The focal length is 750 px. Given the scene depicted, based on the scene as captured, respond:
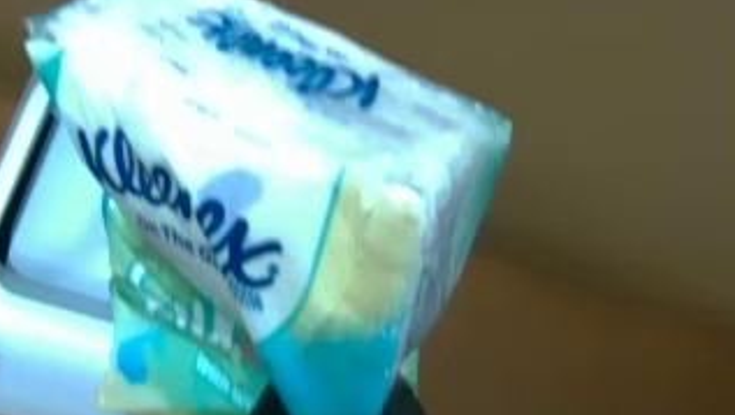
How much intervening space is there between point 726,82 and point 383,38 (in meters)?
0.150

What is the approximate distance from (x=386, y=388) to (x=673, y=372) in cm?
40.9

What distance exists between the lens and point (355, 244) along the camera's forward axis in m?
0.075

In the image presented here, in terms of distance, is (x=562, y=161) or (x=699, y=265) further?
(x=699, y=265)

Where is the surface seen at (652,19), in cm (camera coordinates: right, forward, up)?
(11.5, 30.2, 7.6)

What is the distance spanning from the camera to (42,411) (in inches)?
11.06

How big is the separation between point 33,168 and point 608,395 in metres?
0.312

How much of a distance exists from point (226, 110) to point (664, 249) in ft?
1.304

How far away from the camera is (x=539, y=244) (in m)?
0.436

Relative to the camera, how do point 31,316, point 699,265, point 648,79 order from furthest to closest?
point 699,265 → point 648,79 → point 31,316

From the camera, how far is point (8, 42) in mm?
346

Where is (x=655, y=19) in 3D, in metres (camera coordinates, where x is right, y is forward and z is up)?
(0.116, 0.302, 0.076)

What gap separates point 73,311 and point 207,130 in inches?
8.07

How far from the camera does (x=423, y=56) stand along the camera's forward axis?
33.0 cm

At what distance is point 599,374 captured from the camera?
42.1cm

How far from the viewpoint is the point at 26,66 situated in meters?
0.358

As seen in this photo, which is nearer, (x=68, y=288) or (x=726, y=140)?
(x=68, y=288)

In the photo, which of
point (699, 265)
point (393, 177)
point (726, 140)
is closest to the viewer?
point (393, 177)

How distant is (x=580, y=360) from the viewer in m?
0.421

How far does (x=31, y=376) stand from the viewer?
26.1cm

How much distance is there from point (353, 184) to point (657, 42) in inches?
10.90

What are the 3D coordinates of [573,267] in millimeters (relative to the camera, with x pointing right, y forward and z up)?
(120, 450, -34)

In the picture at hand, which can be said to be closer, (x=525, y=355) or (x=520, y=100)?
(x=520, y=100)
